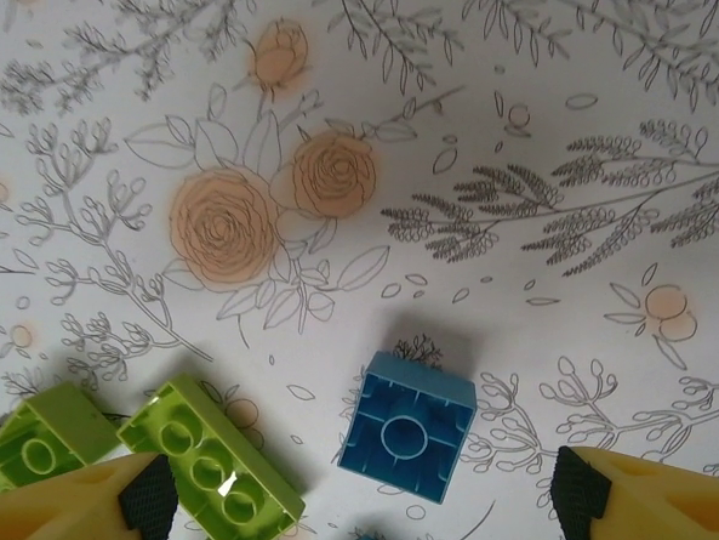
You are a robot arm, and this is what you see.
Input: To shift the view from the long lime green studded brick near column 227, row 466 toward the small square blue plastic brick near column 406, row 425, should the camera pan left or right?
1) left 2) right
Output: 2) right
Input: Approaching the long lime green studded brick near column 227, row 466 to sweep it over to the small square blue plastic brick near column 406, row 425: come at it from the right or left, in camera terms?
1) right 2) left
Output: 2) left
